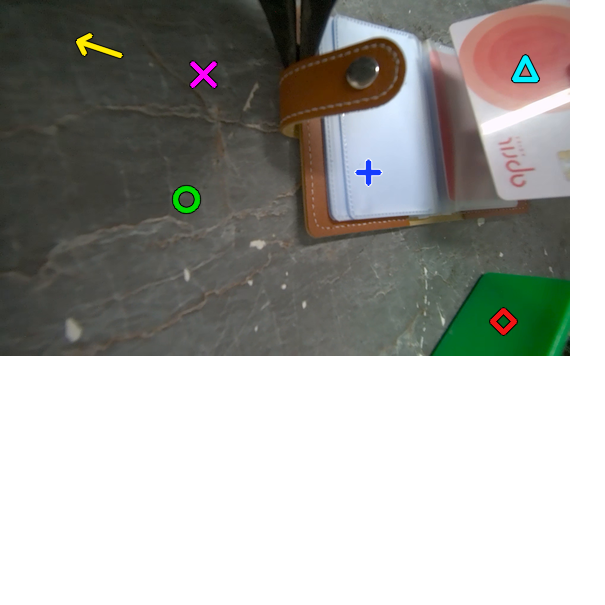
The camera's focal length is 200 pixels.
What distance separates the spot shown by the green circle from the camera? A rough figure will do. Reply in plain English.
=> The range from the camera to the spot shown by the green circle is 8 centimetres.
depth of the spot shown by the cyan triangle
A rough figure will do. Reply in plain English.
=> The camera depth at the spot shown by the cyan triangle is 9 centimetres.
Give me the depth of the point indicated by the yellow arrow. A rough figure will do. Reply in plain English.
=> The camera depth at the point indicated by the yellow arrow is 7 centimetres.
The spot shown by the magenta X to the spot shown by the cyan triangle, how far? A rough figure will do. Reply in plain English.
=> Between the spot shown by the magenta X and the spot shown by the cyan triangle, the distance is 14 centimetres.
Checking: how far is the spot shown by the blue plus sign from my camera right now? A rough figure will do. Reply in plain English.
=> The spot shown by the blue plus sign appears at a camera distance of 9 centimetres.
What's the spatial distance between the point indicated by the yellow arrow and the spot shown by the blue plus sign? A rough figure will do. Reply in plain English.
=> Going straight from the point indicated by the yellow arrow to the spot shown by the blue plus sign covers 12 centimetres.
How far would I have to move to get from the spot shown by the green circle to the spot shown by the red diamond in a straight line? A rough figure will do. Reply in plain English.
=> A string stretched from the spot shown by the green circle to the spot shown by the red diamond would measure 15 centimetres.
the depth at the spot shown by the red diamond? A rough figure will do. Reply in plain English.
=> The camera sees the spot shown by the red diamond at a depth of 9 centimetres.
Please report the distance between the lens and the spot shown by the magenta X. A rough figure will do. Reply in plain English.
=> The distance from the camera to the spot shown by the magenta X is 8 centimetres.
